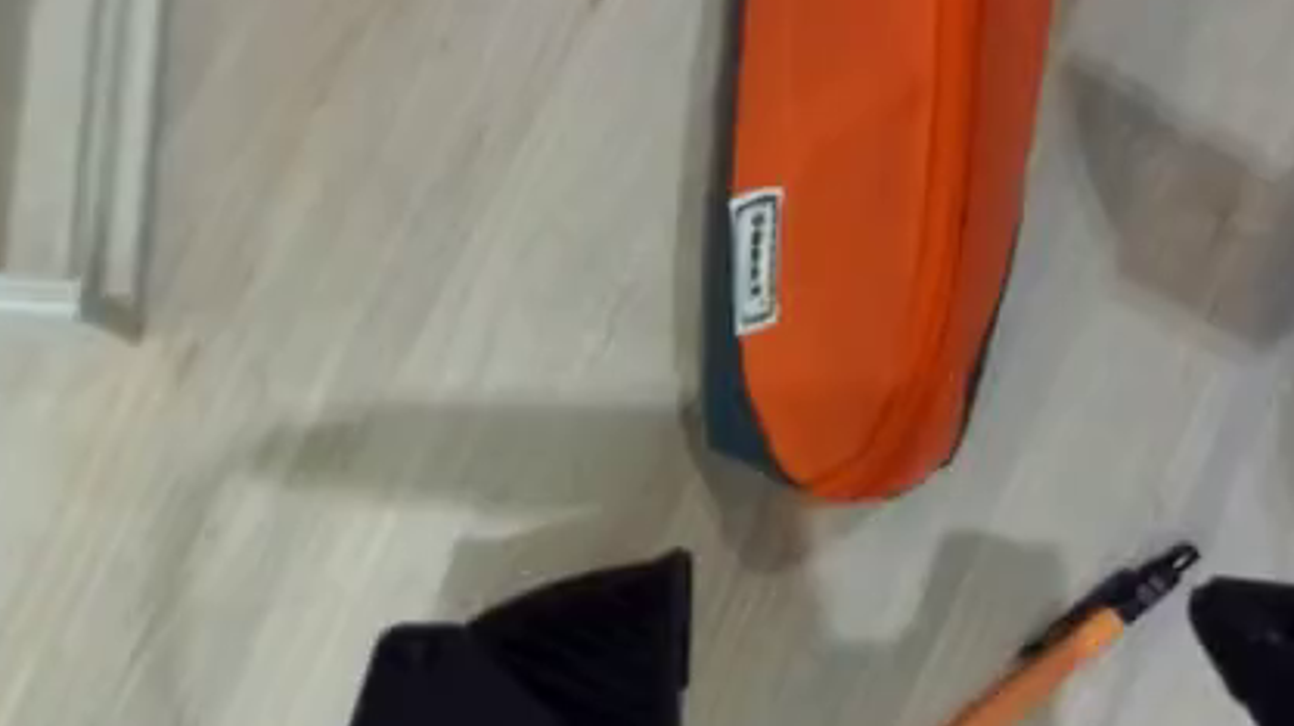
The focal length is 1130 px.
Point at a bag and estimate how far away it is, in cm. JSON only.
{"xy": [873, 206], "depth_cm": 26.8}
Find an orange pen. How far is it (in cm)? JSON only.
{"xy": [1013, 699], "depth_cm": 34.6}
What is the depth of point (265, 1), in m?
0.336
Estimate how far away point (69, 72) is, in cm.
32.1
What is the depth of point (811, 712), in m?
0.347
